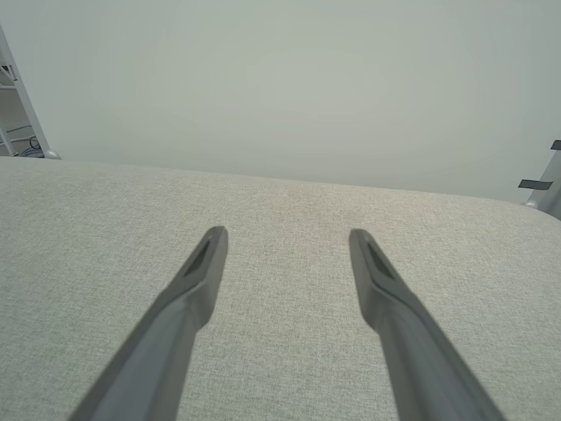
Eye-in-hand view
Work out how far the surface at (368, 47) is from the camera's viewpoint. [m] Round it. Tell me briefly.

Roughly 0.54 metres from the viewpoint.

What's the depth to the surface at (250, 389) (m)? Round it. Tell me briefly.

0.21 metres.

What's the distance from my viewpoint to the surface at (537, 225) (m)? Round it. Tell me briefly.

The surface at (537, 225) sits about 0.40 metres away.

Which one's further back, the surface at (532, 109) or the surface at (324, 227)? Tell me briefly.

the surface at (532, 109)

